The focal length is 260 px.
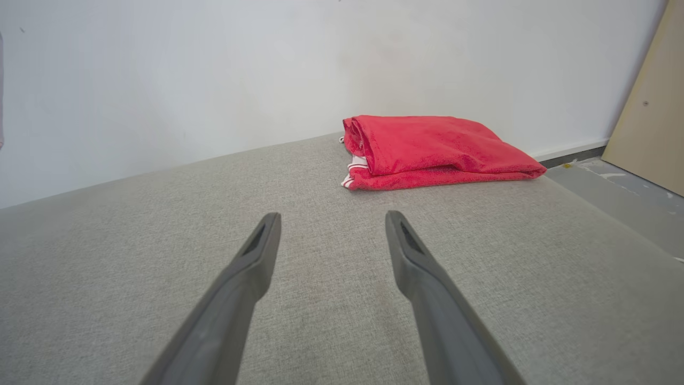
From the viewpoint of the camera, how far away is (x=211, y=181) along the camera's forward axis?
0.339 metres

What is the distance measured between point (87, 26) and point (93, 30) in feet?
0.034

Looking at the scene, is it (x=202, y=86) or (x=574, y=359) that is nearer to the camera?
(x=574, y=359)

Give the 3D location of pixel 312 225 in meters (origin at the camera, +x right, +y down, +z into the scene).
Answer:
(-0.029, 0.012, 0.244)

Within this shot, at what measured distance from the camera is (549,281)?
7.16 inches

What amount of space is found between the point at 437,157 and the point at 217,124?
49.5 centimetres

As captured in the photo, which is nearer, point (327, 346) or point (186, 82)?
point (327, 346)

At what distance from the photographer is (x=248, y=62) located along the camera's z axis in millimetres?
522

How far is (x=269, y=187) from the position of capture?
1.006 feet

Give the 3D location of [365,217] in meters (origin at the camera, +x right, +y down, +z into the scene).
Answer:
(0.021, 0.005, 0.246)

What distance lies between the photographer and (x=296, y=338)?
0.551 feet

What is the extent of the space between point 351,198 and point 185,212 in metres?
0.182

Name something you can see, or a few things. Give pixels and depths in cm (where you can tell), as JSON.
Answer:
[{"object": "tan board", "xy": [652, 123]}, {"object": "plain pale wall", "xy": [214, 80], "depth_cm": 52.4}]

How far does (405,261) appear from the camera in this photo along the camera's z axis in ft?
0.281

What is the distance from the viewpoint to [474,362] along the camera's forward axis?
0.057 m

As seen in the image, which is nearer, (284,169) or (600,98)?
(284,169)

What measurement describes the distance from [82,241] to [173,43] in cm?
41.1

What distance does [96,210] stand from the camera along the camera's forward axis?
0.310m
